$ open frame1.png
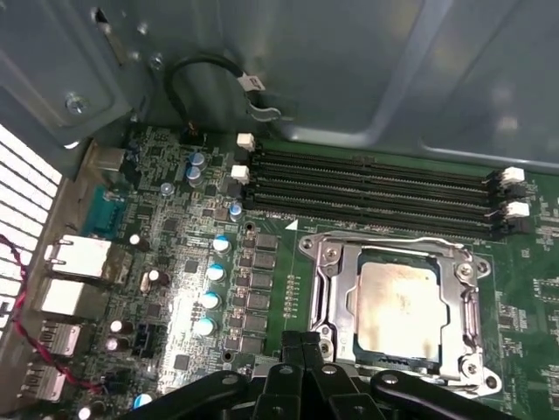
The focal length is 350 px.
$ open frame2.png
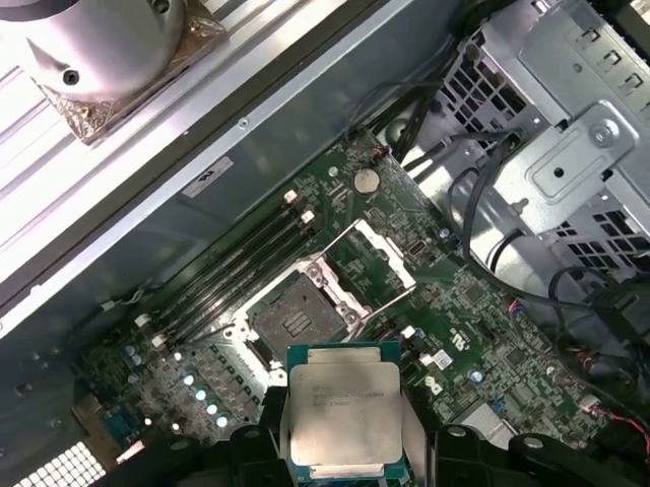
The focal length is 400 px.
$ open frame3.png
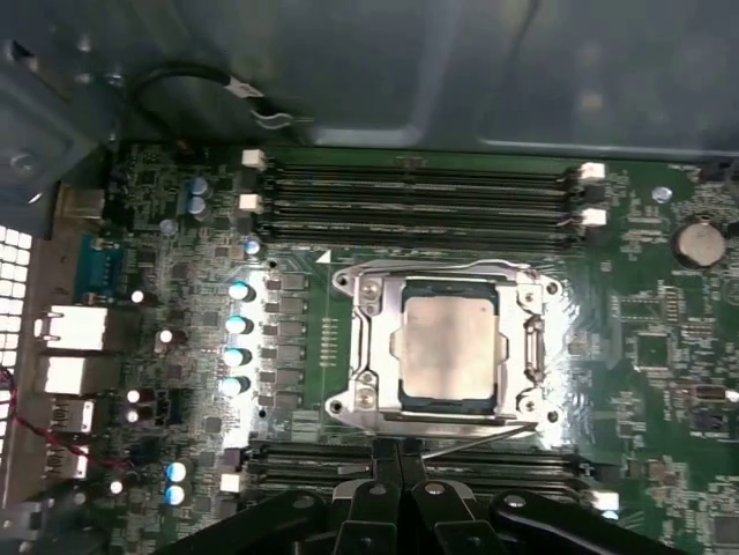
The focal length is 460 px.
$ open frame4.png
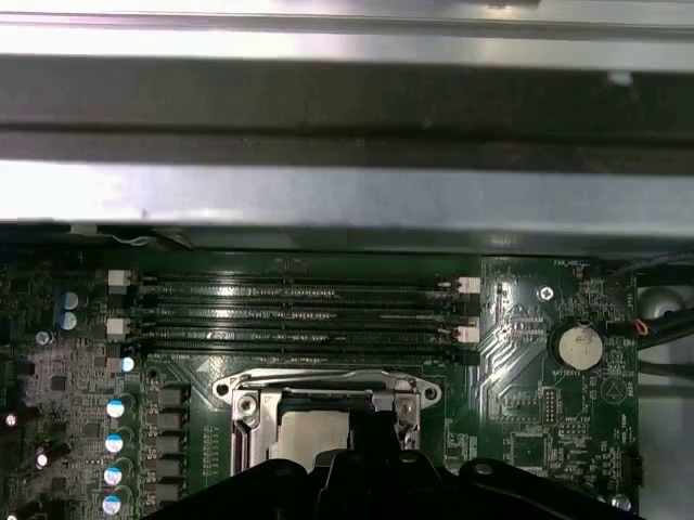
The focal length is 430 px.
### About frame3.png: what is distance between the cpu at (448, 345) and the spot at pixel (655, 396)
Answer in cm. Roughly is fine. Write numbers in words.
Nine centimetres.

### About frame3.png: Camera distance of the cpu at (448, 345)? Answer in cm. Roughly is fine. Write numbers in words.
Nineteen centimetres.

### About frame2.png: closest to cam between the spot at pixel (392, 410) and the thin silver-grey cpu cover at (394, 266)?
The spot at pixel (392, 410).

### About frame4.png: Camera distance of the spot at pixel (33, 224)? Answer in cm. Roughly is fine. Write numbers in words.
Five centimetres.

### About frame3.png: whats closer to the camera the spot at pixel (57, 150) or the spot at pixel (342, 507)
The spot at pixel (342, 507).

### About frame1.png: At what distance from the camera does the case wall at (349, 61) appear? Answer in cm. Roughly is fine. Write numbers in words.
Fifteen centimetres.

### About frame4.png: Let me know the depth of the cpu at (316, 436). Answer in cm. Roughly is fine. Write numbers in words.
Nineteen centimetres.

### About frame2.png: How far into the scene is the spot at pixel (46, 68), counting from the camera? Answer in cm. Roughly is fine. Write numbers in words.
Thirty-one centimetres.

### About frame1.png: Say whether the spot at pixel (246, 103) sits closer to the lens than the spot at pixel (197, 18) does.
No.

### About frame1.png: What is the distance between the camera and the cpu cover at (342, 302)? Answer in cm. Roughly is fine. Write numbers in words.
Seventeen centimetres.

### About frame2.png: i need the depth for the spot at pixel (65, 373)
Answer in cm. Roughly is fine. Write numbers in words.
Twenty-seven centimetres.

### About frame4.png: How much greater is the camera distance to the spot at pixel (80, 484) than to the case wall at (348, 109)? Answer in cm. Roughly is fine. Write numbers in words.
Fourteen centimetres.

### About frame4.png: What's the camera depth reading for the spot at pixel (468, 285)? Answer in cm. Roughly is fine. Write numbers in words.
Eighteen centimetres.

